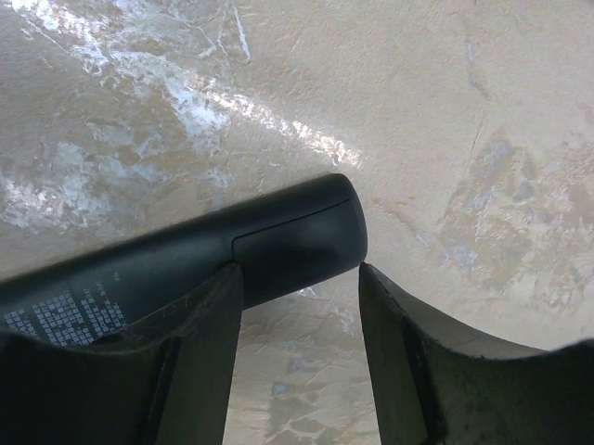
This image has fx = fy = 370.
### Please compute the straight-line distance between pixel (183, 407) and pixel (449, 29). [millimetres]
193 millimetres

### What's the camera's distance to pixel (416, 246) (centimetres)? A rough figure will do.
20 centimetres

